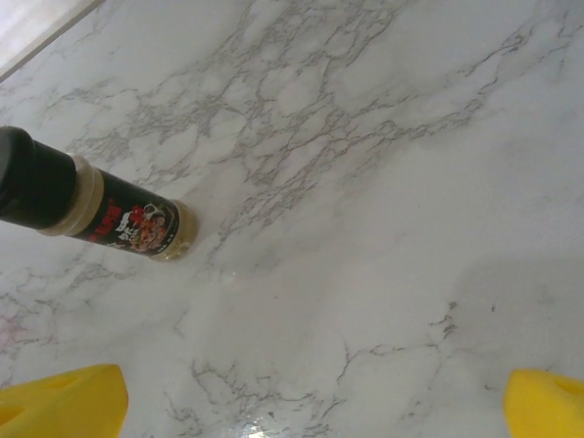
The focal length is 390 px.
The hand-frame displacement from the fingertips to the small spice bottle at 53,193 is 112 millimeters to the left, 21 millimeters up and 84 millimeters forward.
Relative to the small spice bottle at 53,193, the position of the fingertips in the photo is lower.
